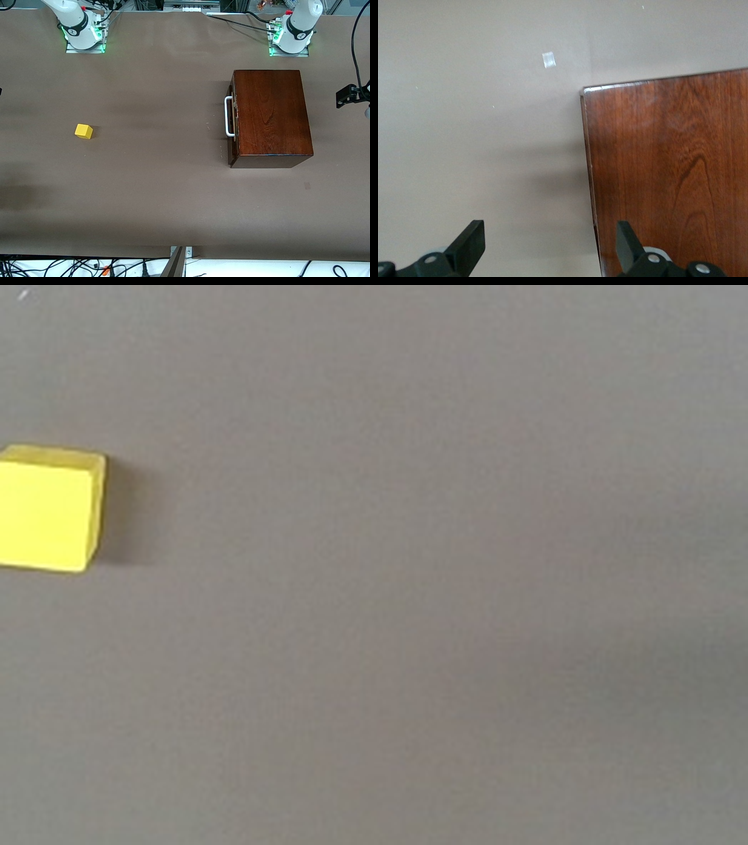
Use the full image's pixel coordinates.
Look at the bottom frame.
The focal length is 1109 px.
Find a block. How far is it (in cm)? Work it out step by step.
Position in the image: (41, 509)
Edges: (34, 570), (47, 448)
Apparent span = sqrt((47 - 34)^2 + (570 - 448)^2) = 123 px
Actual span ≈ 5.9 cm
Distance from the camera = focal length * actual span / apparent span = 1109 * 5.9 / 123 = 53.2 cm
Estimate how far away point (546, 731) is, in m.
0.60
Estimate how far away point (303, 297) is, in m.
0.55
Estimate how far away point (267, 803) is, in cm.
60.4
